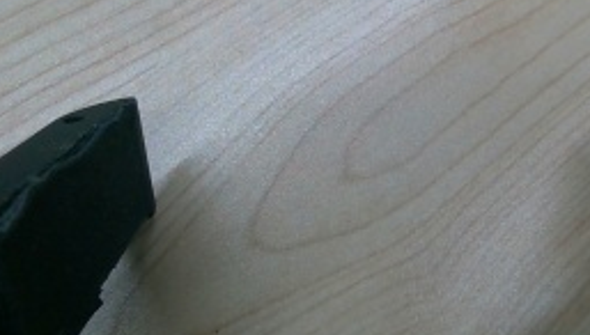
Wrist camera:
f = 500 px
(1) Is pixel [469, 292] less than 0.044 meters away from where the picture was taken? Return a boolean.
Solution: false
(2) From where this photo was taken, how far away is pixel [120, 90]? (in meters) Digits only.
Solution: 0.111
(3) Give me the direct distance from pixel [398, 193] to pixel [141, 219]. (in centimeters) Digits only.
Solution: 4.8
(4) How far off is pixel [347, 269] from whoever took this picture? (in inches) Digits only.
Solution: 3.7
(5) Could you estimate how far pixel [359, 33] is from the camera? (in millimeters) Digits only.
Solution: 109
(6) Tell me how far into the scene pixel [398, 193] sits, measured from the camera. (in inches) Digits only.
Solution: 3.9
